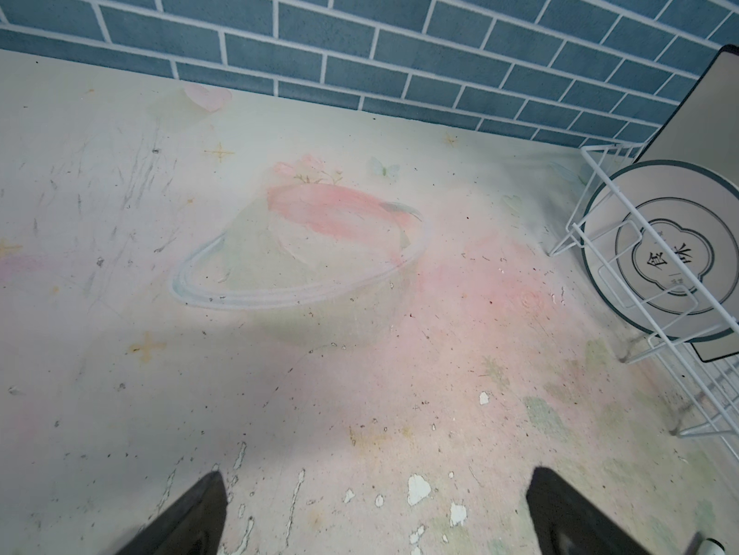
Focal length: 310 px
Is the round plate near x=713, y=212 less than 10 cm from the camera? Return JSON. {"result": false}
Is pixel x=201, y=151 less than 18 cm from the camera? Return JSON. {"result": false}
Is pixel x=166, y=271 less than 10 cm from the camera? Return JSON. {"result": false}
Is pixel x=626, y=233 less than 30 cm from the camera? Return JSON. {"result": false}
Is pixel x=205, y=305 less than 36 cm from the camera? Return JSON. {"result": true}
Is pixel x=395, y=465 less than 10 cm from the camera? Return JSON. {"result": false}
